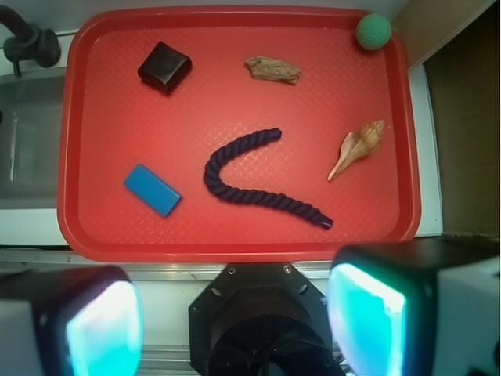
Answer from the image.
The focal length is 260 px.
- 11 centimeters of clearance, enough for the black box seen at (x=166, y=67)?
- yep
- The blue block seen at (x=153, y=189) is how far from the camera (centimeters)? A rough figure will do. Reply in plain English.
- The blue block seen at (x=153, y=189) has a depth from the camera of 28 centimeters.
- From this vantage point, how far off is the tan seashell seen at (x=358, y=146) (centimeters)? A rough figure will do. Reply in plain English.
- The estimated depth of the tan seashell seen at (x=358, y=146) from the camera is 28 centimeters.
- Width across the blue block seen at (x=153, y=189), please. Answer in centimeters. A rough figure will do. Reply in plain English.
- The blue block seen at (x=153, y=189) is roughly 3 centimeters across.
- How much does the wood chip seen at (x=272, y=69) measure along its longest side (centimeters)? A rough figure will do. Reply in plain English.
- The physical length of the wood chip seen at (x=272, y=69) comes to roughly 6 centimeters.
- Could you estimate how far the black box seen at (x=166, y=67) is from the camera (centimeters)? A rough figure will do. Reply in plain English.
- Measured from the camera, the black box seen at (x=166, y=67) is 28 centimeters away.
